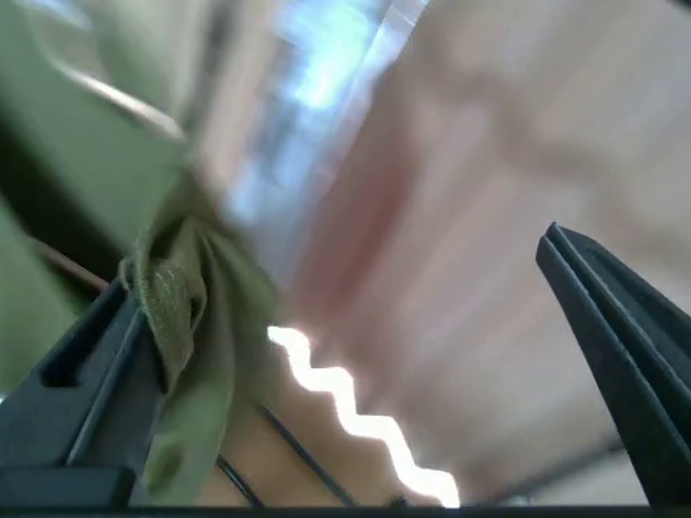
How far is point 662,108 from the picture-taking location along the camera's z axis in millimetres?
577

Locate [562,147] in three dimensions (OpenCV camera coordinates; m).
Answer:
(0.307, -0.159, 0.666)

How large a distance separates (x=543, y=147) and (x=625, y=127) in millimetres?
105

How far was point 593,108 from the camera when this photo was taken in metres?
0.617

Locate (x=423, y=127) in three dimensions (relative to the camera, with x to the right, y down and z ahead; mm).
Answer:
(126, -212, 753)

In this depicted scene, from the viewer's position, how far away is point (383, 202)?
87.7 centimetres

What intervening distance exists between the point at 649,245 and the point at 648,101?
0.214m

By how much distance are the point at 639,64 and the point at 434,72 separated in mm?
263

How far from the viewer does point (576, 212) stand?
712 millimetres

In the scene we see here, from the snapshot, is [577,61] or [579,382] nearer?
[577,61]

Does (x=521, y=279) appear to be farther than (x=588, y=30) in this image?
Yes

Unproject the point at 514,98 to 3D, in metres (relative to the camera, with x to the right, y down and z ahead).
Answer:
(0.238, -0.226, 0.660)

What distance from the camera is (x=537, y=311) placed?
0.846 meters

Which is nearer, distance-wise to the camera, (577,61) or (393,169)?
(577,61)

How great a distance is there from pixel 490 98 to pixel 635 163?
0.214 meters

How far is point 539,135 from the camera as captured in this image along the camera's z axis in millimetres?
673

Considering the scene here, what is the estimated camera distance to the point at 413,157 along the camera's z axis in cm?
79.3

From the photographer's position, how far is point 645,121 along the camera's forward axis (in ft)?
1.951

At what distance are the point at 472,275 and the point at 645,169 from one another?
13.10 inches

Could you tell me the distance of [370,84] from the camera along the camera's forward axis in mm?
750

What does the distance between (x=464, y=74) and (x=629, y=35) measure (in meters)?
0.206
